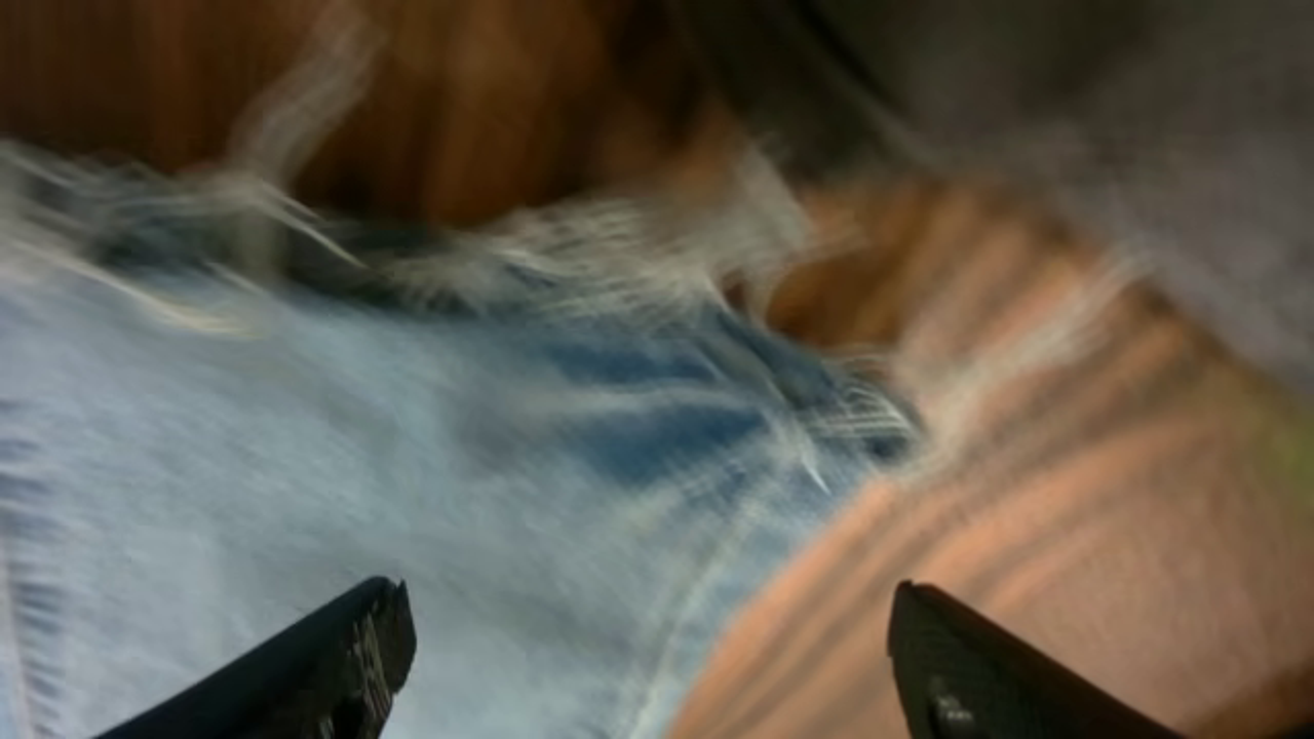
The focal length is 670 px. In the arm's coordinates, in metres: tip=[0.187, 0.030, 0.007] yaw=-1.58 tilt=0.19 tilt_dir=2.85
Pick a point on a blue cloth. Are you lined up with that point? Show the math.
Blue cloth: at (577, 471)
Where the gripper would land: (657, 511)
Offset right in the picture ≈ -0.012 m
Offset up in the picture ≈ 0.009 m
Picture right, in the arm's axes = (cos(yaw), sin(yaw)) = (cos(-1.58), sin(-1.58)) = (-0.009, -1.000)
Picture up, in the arm's axes = (-sin(yaw), cos(yaw)) = (1.000, -0.009)
Move = offset right × picture right + offset up × picture up = -0.012 × (-0.009, -1.000) + 0.009 × (1.000, -0.009) = (0.009, 0.012) m
New position = tip + move = (0.187, 0.030) + (0.009, 0.012) = (0.196, 0.042) m
Distance to move = √(0.009² + 0.012²) = 0.015 m
Lined up (within 0.02 m)? 0.015 < 0.02, so yes
